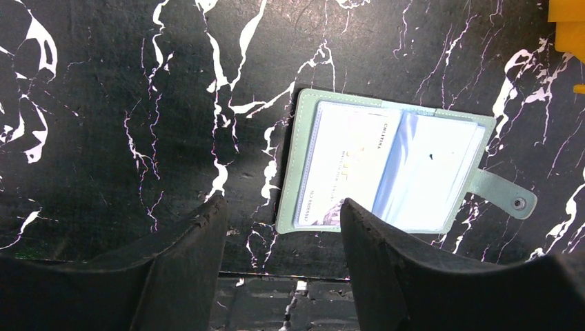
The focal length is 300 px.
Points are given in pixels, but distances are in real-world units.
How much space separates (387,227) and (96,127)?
0.17 m

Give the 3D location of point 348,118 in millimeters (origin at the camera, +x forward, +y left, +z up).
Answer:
(197, -41, 33)

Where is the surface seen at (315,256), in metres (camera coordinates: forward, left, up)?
(0.245, -0.023, -0.073)

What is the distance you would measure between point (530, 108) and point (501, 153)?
0.130 feet

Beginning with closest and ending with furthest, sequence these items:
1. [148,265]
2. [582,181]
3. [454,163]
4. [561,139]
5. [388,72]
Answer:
[148,265]
[388,72]
[454,163]
[561,139]
[582,181]

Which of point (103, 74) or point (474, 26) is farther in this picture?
point (474, 26)

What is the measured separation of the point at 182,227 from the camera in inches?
4.01

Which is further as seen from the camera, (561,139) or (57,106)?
(561,139)

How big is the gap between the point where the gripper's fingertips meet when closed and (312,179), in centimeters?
6.2

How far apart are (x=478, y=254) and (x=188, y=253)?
11.84 inches

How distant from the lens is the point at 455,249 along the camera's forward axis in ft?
0.92

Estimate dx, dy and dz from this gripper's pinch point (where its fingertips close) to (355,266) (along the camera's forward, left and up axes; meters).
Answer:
(-0.033, -0.029, -0.021)

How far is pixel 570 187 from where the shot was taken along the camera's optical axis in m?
0.28

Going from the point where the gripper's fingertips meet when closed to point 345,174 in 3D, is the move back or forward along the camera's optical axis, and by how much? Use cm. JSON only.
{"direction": "forward", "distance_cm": 6.2}

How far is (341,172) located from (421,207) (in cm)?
7.9

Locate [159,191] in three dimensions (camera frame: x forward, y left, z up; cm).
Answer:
(19.4, 8.3, -1.5)

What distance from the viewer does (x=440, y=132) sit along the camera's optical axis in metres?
0.21

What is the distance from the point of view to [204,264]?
0.360 feet

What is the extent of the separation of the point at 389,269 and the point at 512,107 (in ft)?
0.73

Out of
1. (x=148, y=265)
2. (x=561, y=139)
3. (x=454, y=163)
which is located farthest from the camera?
(x=561, y=139)

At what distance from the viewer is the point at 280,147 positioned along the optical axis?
0.20m

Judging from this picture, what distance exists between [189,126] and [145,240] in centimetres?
10.3

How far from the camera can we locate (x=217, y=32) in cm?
16.5

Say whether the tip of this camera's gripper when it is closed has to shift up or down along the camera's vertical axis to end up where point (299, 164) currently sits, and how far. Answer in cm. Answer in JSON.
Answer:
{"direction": "up", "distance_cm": 2.0}

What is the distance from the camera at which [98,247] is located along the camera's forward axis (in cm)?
20.0

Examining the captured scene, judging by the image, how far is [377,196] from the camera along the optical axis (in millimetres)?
224
